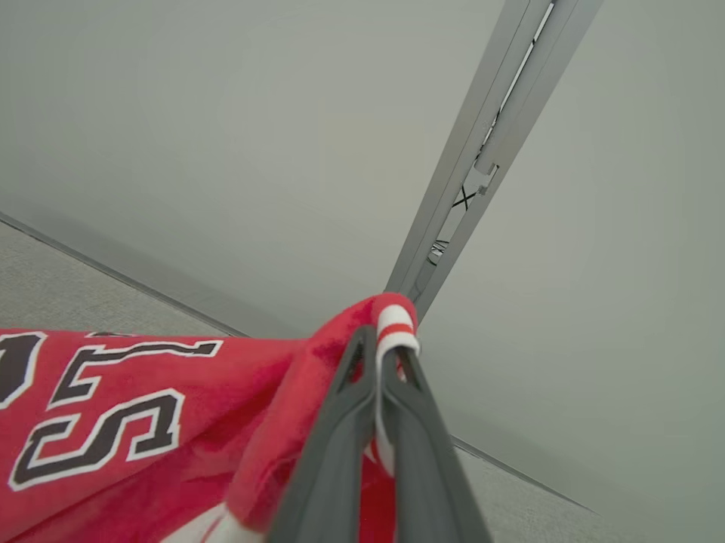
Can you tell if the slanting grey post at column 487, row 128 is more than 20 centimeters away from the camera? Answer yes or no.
Yes

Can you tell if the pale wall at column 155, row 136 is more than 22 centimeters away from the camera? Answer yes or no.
Yes

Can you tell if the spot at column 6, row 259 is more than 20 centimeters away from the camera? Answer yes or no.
Yes

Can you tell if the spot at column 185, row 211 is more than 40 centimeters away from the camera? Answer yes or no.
Yes

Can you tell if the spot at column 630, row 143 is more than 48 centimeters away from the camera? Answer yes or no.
No

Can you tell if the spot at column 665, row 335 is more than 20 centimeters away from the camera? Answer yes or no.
Yes

